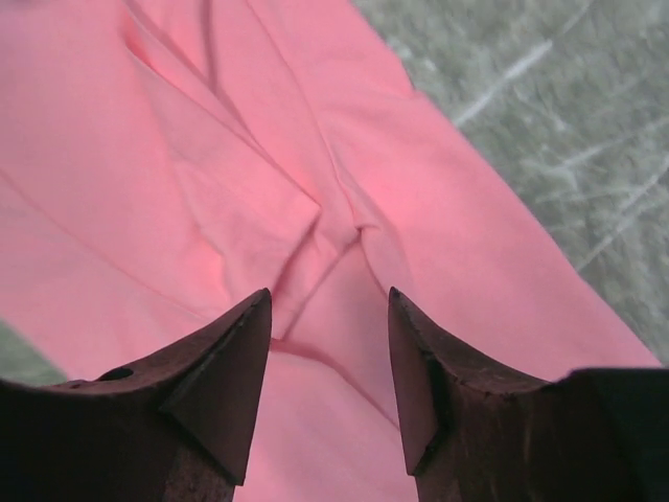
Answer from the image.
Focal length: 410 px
Quick one: depth of point (317,283)? Measure in mm.

219 mm

How far from the camera would you say point (71,356) is? Measure in mm.

215 mm

For this image, determine the depth of point (37,322). Measure in mm.

211 mm

Please estimate how far point (112,290) lies from point (366,428). Measure in mm.

155 mm

